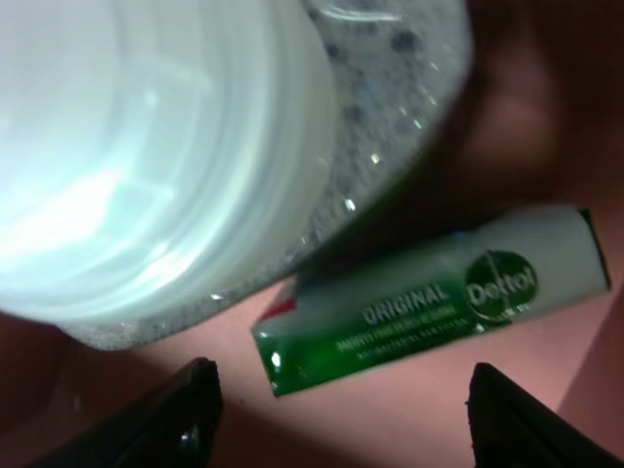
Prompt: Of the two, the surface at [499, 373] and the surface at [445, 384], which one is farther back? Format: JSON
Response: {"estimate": "surface at [445, 384]"}

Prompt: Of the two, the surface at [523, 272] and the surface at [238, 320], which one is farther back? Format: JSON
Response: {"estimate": "surface at [238, 320]"}

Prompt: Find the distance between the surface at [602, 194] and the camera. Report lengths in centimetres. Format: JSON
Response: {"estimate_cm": 14.2}

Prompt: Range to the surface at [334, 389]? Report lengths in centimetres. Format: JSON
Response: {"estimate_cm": 16.4}

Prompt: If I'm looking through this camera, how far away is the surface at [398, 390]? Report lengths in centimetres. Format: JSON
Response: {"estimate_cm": 16.1}

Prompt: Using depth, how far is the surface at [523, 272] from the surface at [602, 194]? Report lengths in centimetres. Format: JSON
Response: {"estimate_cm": 7.6}

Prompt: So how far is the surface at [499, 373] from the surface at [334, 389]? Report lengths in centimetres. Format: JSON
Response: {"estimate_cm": 9.5}

